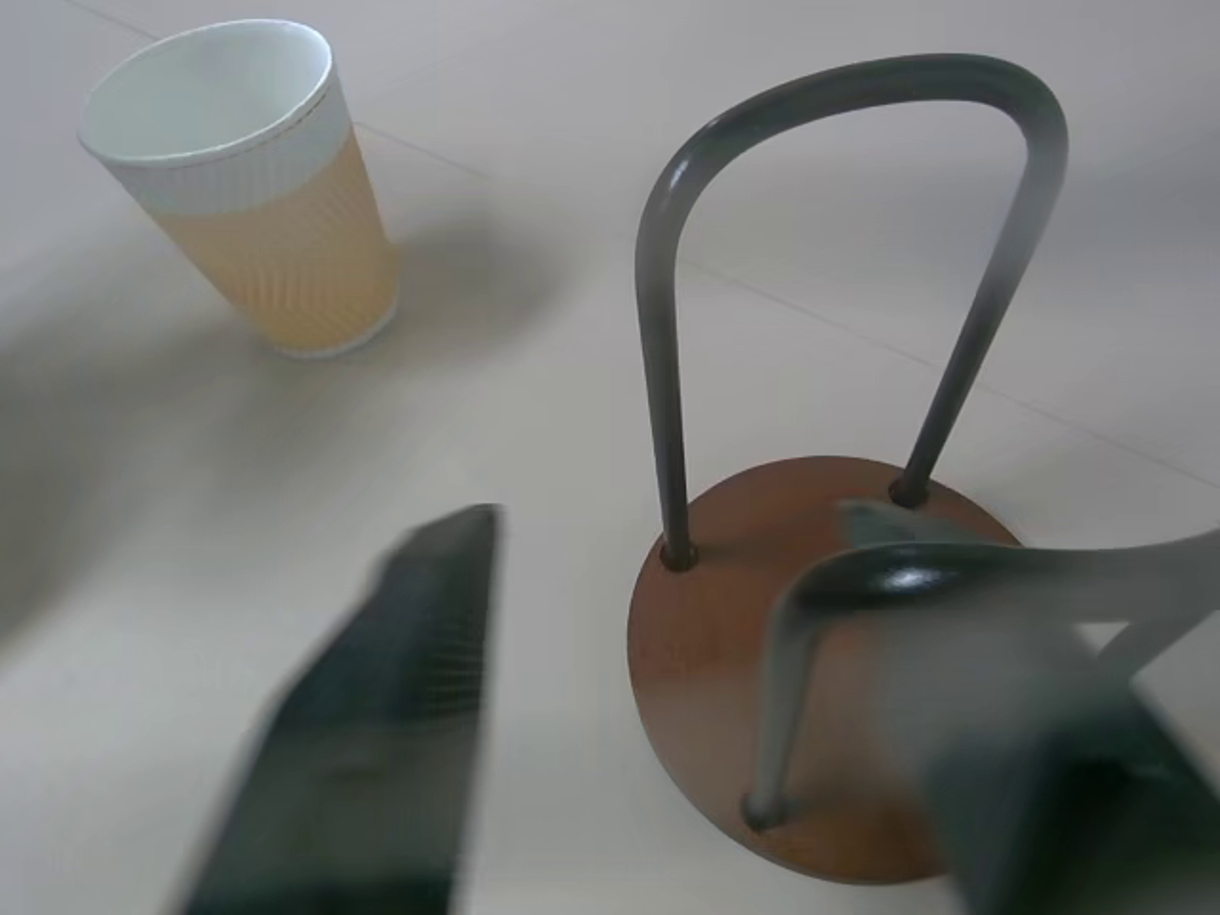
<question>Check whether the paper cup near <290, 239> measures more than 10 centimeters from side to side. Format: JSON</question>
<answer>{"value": false}</answer>
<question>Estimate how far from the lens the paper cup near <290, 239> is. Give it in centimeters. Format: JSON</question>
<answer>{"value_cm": 23.3}</answer>
